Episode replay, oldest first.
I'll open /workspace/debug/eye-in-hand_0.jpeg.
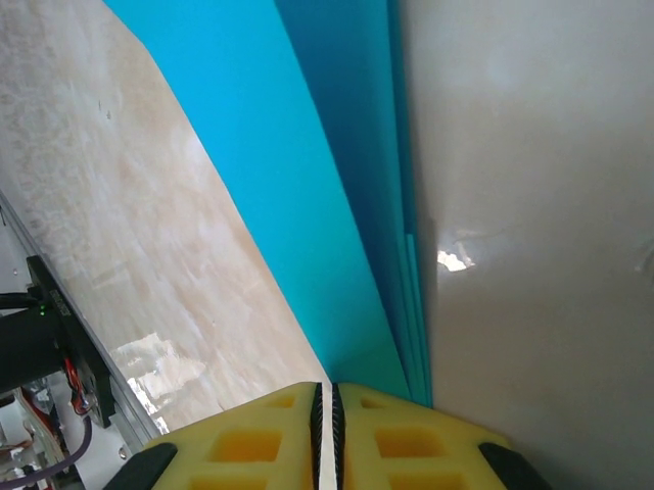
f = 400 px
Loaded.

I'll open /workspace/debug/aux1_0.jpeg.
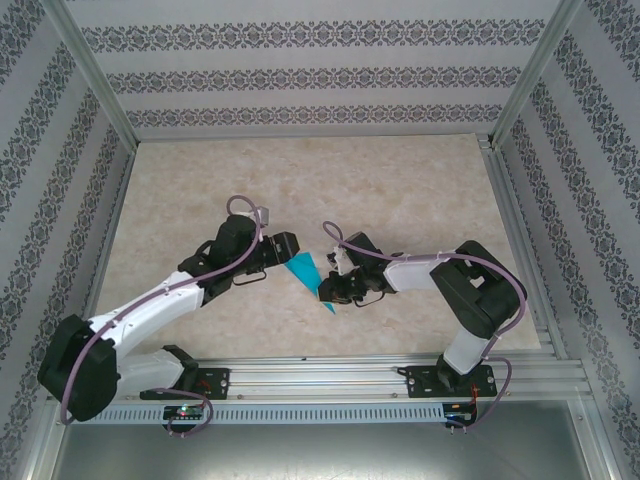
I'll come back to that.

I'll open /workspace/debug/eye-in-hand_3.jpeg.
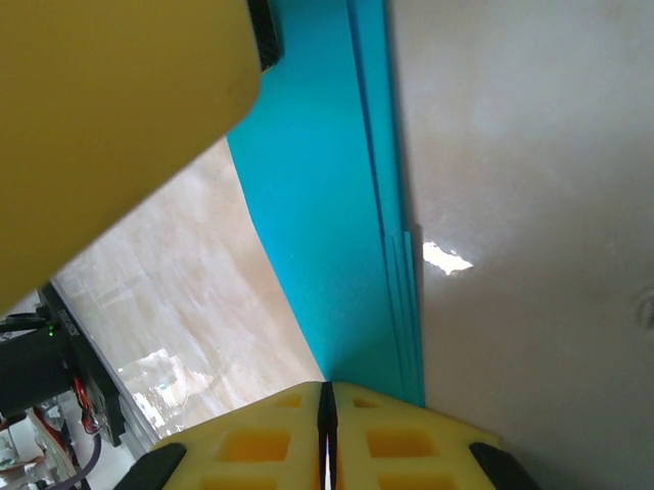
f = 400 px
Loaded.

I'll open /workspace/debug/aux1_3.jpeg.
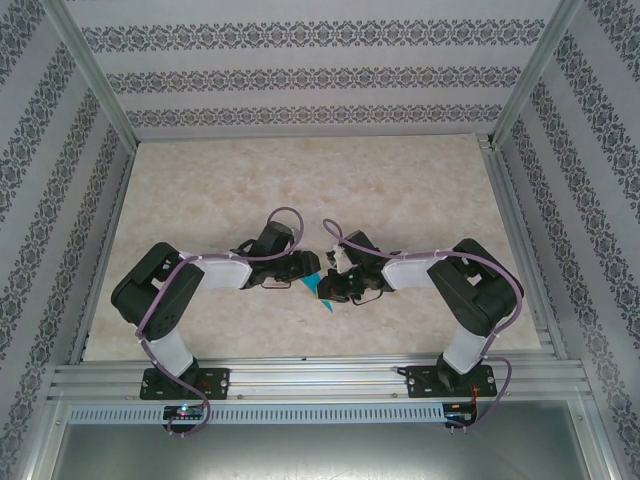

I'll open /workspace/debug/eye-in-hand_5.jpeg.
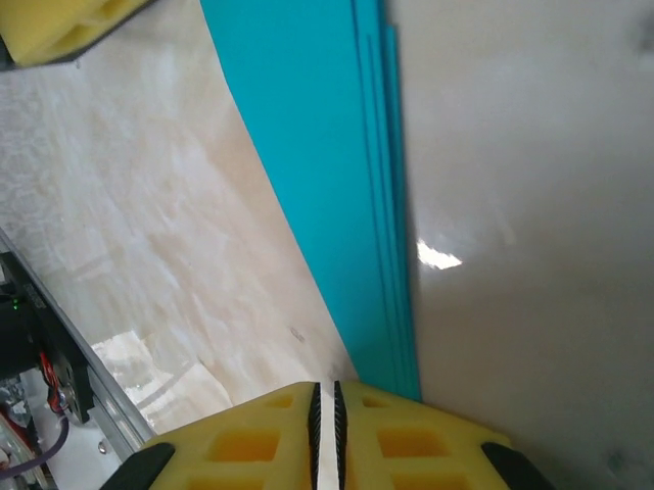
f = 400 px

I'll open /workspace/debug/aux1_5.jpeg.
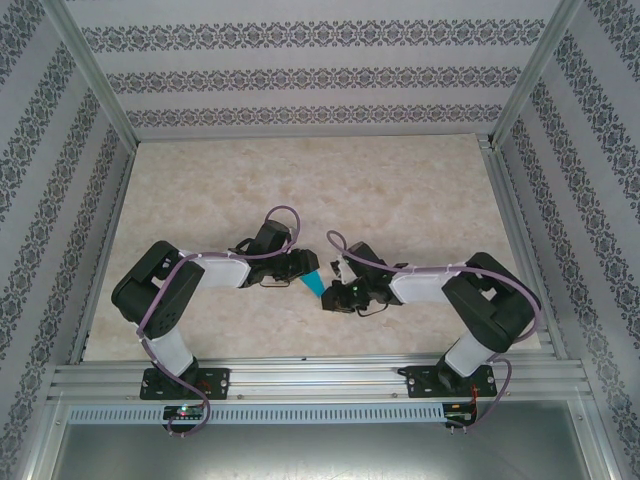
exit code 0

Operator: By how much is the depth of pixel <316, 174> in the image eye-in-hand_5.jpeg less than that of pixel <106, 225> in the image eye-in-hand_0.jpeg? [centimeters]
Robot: 12.3 centimetres
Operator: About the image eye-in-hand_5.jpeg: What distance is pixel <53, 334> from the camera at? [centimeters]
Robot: 30.7 centimetres
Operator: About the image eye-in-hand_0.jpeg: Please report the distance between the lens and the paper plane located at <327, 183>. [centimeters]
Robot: 7.2 centimetres
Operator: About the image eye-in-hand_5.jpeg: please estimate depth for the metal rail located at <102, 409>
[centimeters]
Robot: 29.4 centimetres
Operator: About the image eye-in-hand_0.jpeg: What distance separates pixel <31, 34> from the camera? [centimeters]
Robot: 21.1 centimetres
